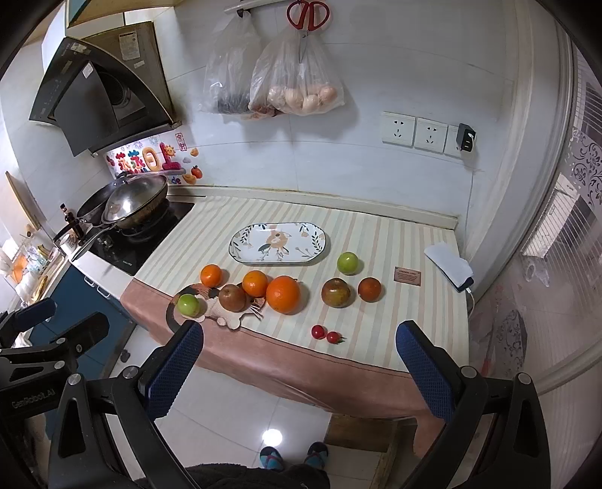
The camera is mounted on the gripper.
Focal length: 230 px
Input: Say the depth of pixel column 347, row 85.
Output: Roughly 18.3 in
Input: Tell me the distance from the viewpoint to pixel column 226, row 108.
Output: Roughly 19.3 in
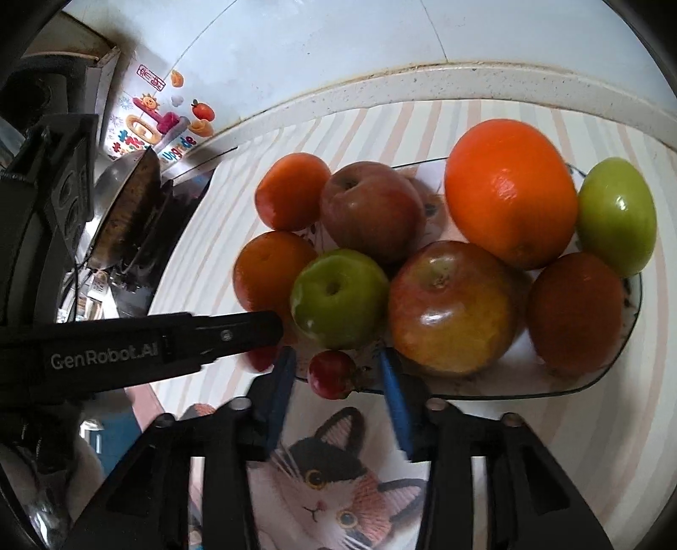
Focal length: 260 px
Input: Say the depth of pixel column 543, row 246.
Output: Roughly 3.4 in
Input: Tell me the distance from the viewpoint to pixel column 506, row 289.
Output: Roughly 3.6 in
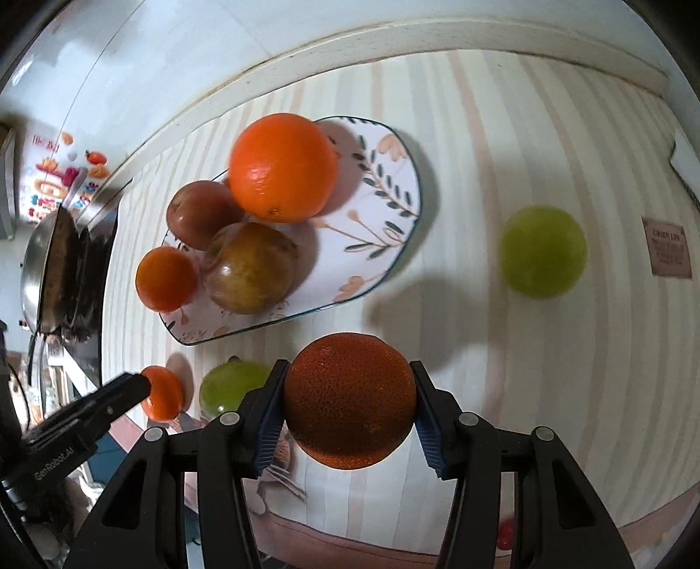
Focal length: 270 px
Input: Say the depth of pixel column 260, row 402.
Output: Roughly 3.3 in
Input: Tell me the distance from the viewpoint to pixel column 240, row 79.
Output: Roughly 9.4 in
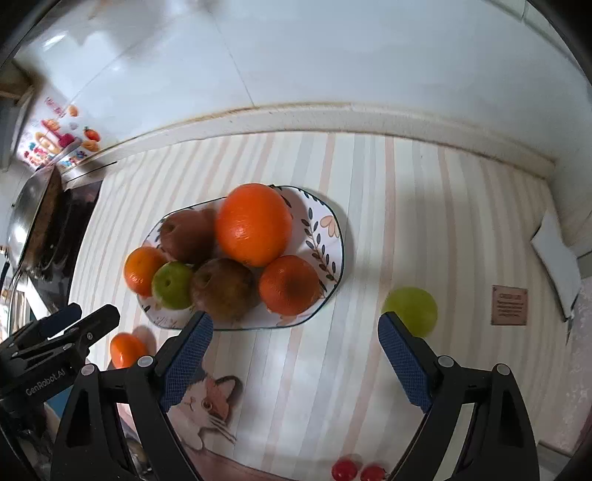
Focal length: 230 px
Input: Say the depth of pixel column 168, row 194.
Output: Roughly 13.2 in
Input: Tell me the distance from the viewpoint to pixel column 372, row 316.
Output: Roughly 8.7 in
